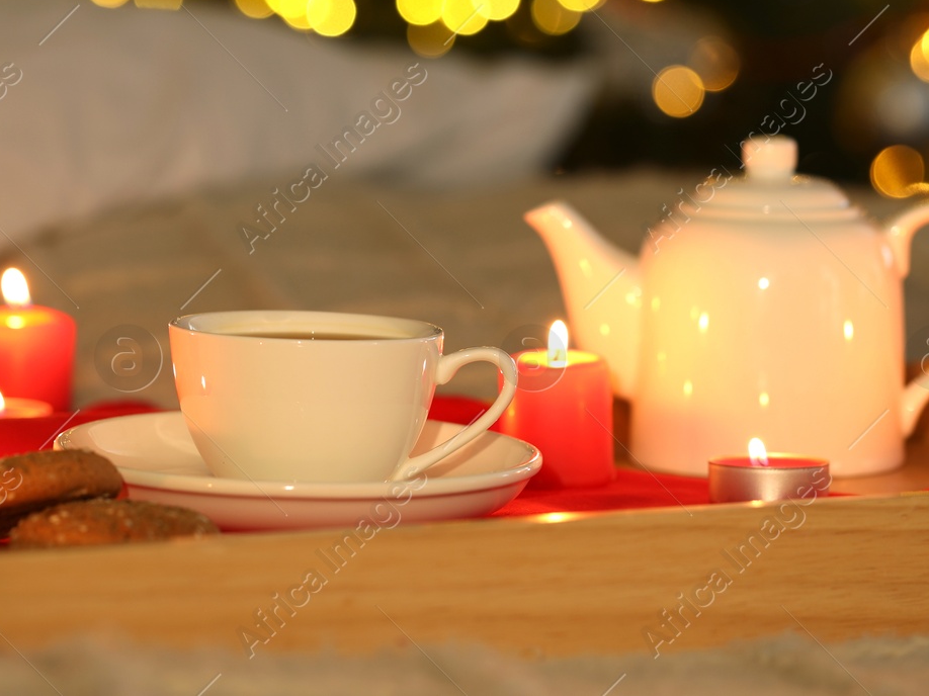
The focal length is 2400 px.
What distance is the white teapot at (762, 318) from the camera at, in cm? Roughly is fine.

91 centimeters

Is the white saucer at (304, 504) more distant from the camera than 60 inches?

no

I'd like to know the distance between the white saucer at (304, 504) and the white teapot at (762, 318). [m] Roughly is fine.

0.24 meters

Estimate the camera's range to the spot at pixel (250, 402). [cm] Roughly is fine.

79 centimeters

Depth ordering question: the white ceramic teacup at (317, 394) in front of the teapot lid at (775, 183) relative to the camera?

yes

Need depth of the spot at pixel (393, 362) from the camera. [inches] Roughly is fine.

31 inches

